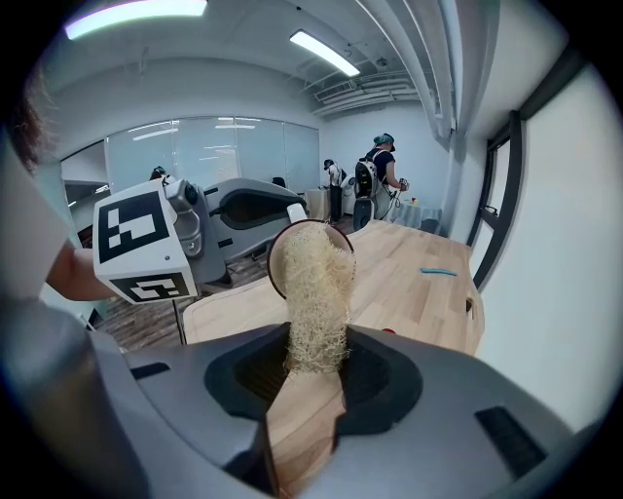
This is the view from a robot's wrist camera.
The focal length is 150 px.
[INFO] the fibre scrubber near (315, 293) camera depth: 94 millimeters
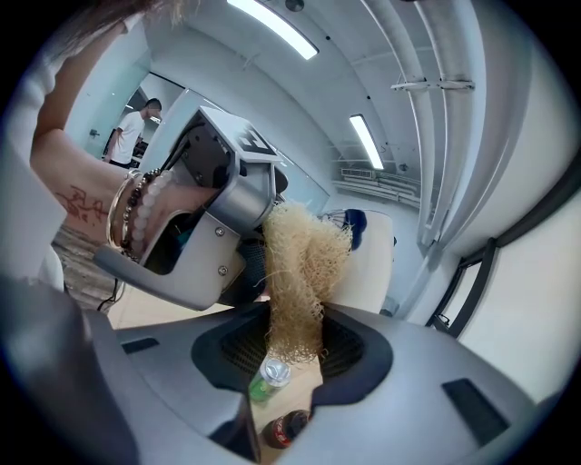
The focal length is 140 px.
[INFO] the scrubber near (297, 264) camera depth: 75 millimeters
